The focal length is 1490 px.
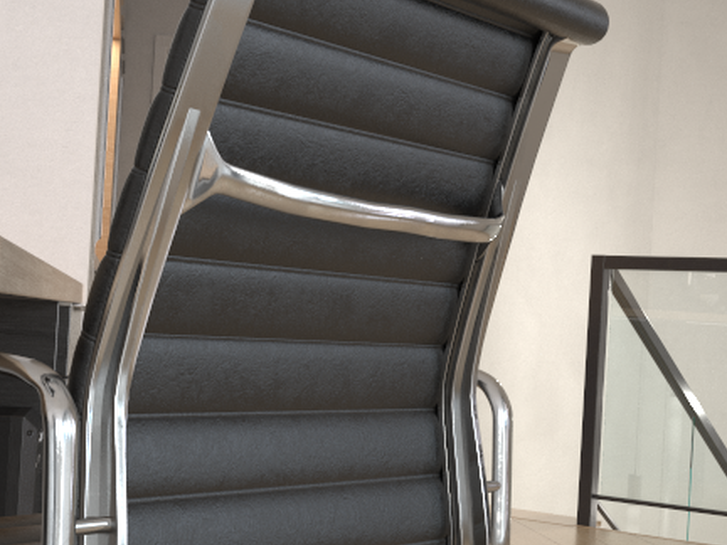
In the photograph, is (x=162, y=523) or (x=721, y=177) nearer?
(x=162, y=523)

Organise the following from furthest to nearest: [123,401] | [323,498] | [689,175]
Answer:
[689,175]
[323,498]
[123,401]

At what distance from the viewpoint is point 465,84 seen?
126cm

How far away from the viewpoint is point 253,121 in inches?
41.9

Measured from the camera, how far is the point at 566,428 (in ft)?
24.3

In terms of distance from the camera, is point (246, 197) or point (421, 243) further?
point (421, 243)

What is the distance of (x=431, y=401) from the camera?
1357mm

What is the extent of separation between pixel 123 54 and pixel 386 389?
21.7 ft

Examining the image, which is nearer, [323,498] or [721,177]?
[323,498]

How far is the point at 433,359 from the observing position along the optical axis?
4.42ft

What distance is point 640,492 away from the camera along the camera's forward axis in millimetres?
5434

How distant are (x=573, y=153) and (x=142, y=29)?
230cm

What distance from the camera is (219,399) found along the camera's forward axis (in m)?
1.12

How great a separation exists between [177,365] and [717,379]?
4445mm

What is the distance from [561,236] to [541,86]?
605 centimetres

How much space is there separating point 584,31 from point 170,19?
6655mm

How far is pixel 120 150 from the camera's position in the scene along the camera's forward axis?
7681 millimetres

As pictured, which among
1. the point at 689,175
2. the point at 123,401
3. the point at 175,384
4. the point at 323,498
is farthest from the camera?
the point at 689,175

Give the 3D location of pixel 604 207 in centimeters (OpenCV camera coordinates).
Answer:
(122, -33, 767)

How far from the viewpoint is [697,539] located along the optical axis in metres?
6.37

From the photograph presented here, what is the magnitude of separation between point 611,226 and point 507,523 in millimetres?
6455

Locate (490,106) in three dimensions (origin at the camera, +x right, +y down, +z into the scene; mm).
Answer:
(108, -142, 1290)

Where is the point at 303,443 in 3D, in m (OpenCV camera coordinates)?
(-0.05, 0.14, 1.20)
